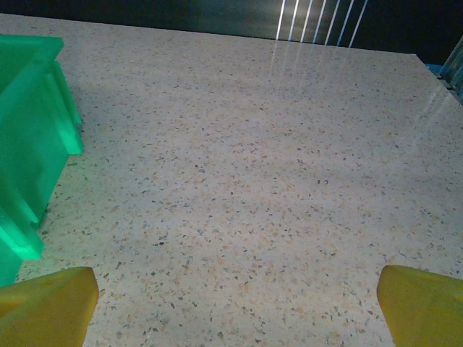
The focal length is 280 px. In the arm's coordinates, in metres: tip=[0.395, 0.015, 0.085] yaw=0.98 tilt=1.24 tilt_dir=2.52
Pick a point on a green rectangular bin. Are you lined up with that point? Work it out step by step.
Green rectangular bin: at (39, 116)
Where the gripper would land if lowered vertically: (222, 343)
Gap right in the image ≈ -0.118 m
Gap up in the image ≈ 0.106 m
Image right, in the arm's axes = (cos(yaw), sin(yaw)) = (cos(0.98), sin(0.98)) = (0.557, 0.830)
Image up, in the arm's axes = (-sin(yaw), cos(yaw)) = (-0.830, 0.557)
Move = gap right × image right + gap up × image up = -0.118 × (0.557, 0.830) + 0.106 × (-0.830, 0.557) = (-0.154, -0.039) m
Goal = tip + move = (0.395, 0.015) + (-0.154, -0.039) = (0.241, -0.024) m
Distance to move = √((-0.154)² + (-0.039)²) = 0.159 m
Lined up (within 0.02 m)? 0.159 ≥ 0.02, so no
